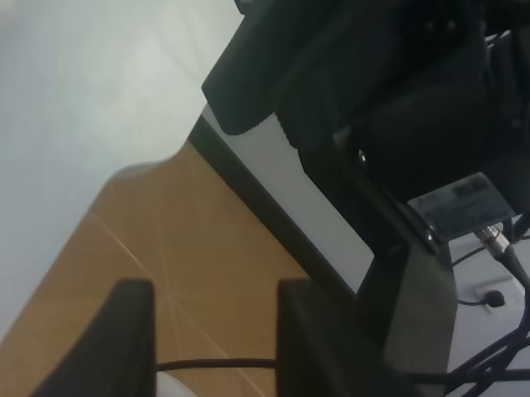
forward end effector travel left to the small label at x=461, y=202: 28.4 centimetres.
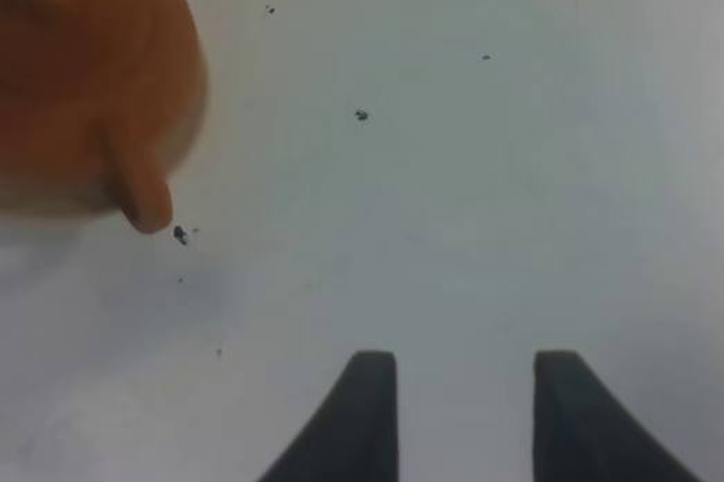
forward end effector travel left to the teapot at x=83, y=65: 13.7 centimetres.
